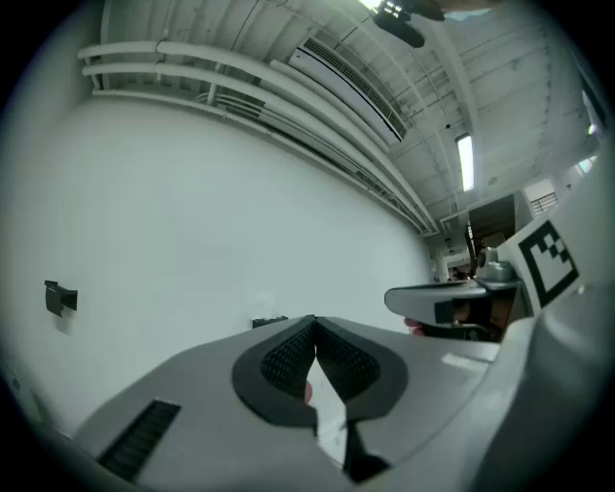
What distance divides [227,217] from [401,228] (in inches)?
106.40

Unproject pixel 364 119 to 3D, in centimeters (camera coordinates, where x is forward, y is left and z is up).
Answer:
(105.2, -51.9, 117.8)

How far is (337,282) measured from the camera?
114.4 centimetres

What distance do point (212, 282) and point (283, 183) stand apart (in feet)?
2.84

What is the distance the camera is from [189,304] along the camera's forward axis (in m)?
0.55

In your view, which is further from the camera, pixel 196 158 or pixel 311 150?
pixel 311 150

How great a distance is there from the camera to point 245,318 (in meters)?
0.69

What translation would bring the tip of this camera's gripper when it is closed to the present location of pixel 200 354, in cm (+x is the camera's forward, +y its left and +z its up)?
(-5.9, 6.1, 0.0)

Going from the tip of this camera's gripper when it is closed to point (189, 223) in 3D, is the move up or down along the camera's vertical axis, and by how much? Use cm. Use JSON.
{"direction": "up", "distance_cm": 17.3}

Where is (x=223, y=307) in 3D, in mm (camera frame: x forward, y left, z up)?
(644, 434, -317)

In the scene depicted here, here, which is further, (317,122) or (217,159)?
(317,122)

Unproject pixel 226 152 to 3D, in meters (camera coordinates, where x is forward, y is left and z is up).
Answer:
(0.860, 0.596, 0.676)

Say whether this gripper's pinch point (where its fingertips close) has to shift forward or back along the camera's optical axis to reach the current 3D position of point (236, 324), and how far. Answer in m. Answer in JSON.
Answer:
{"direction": "forward", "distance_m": 0.548}

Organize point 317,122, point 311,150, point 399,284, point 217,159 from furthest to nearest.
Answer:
point 399,284, point 311,150, point 317,122, point 217,159

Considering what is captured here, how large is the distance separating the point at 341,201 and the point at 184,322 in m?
1.58

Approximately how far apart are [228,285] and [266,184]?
73.9cm

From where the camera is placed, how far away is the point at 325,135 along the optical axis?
3.610ft

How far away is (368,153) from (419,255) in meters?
2.58

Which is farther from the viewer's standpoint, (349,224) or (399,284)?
(399,284)

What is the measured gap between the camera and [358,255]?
140.8 cm

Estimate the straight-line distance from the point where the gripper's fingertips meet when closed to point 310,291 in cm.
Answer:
90.6

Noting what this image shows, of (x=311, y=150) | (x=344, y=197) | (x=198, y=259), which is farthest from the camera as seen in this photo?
(x=344, y=197)

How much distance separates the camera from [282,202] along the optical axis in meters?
1.04

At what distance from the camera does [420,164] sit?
165.7 cm

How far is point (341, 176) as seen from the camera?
1.63 meters

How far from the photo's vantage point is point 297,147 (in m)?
1.18

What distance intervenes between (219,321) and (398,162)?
100.54 inches
